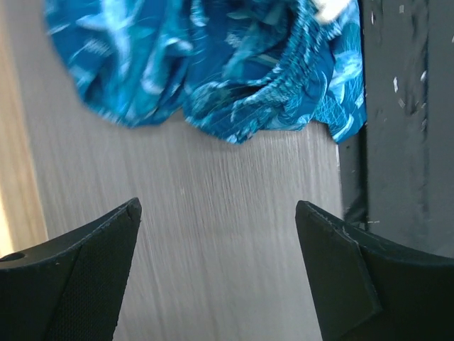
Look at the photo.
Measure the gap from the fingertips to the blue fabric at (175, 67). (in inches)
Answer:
6.1 inches
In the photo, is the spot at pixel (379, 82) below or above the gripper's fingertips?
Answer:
above
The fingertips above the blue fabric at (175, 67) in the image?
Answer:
no
